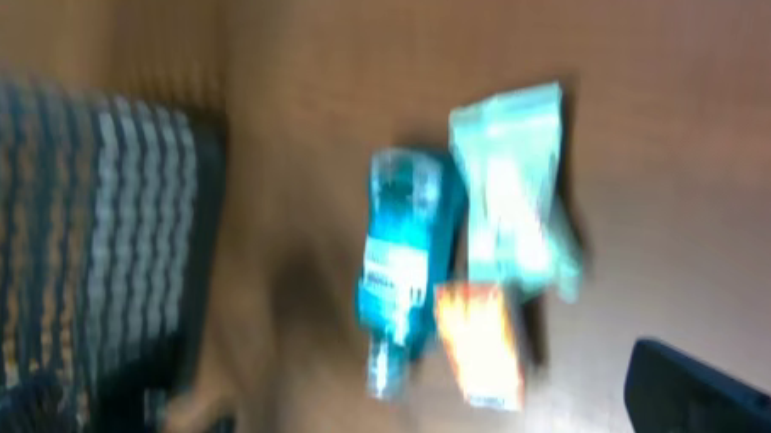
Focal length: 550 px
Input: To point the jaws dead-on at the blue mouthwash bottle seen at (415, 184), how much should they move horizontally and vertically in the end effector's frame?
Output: right by 60 millimeters, then down by 86 millimeters
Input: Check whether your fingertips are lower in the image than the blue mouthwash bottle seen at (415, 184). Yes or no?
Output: yes
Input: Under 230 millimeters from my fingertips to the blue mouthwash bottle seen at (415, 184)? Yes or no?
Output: no
